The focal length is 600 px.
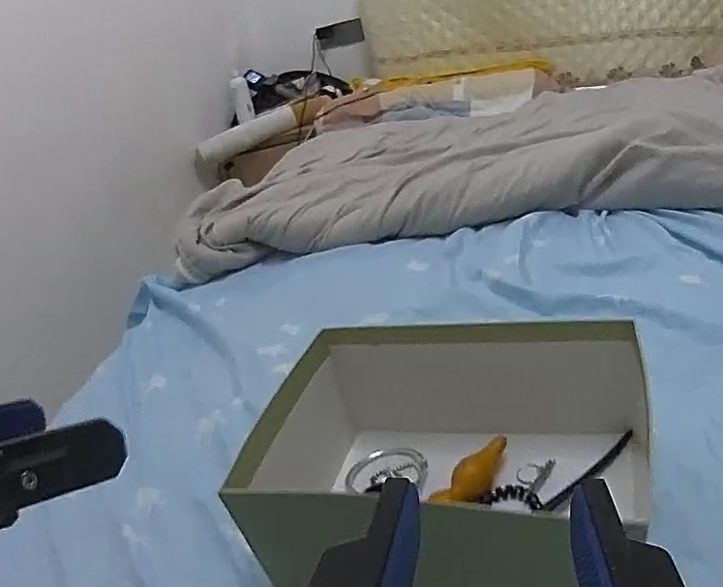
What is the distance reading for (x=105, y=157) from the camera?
4.597 feet

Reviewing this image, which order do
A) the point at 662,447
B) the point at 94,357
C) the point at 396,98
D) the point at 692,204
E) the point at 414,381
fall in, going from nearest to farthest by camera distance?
the point at 662,447 < the point at 414,381 < the point at 692,204 < the point at 94,357 < the point at 396,98

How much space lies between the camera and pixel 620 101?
114.5 centimetres

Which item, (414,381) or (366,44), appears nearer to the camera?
(414,381)

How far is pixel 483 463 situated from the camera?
1.373 feet

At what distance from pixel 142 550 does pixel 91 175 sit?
1144mm

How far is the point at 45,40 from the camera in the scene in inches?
46.20

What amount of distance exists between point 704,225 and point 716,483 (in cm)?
44.3

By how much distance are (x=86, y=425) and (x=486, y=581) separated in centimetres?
23.2

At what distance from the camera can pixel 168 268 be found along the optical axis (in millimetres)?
1638

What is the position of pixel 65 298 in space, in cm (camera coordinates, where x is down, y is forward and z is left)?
(-0.2, 127.2, 69.7)

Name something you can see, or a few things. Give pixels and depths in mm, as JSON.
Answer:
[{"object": "green open box", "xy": [483, 569], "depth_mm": 290}]

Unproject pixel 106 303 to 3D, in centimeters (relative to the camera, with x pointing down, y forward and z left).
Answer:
(1.3, 140.4, 64.4)

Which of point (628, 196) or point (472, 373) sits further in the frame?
point (628, 196)

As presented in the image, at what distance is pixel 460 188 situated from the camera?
843 millimetres

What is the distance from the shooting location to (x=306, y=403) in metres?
0.444

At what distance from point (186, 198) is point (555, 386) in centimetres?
150.5

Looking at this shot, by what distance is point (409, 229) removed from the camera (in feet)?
2.843
